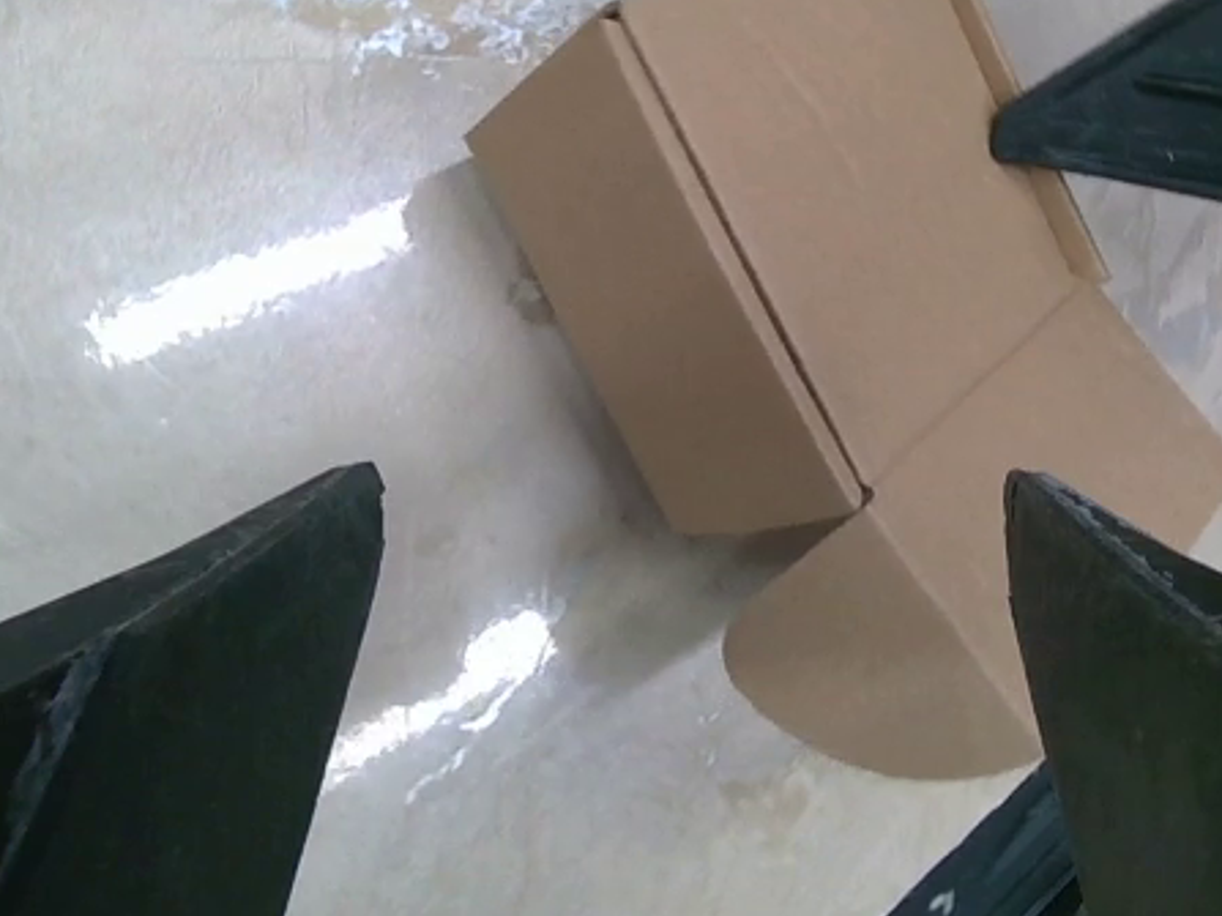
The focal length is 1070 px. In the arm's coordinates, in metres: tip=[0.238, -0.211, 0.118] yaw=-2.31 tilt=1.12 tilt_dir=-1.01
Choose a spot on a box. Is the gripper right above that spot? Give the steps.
Box: pixel (829, 315)
Going straight down, the gripper lands at: (479, 512)
Offset right in the image: about 0.046 m
Offset up in the image: about 0.036 m
Image right, in the arm's axes = (cos(yaw), sin(yaw)) = (cos(-2.31), sin(-2.31)) = (-0.674, -0.739)
Image up, in the arm's axes = (-sin(yaw), cos(yaw)) = (0.739, -0.674)
Move = offset right * image right + offset up * image up = 0.046 * (-0.674, -0.739) + 0.036 * (0.739, -0.674) = (-0.004, -0.058) m
Goal = tip + move = (0.238, -0.211) + (-0.004, -0.058) = (0.234, -0.269) m
Length of the move = sqrt((-0.004)^2 + (-0.058)^2) = 0.058 m
Lined up (within 0.02 m)? 0.058 >= 0.02, so no
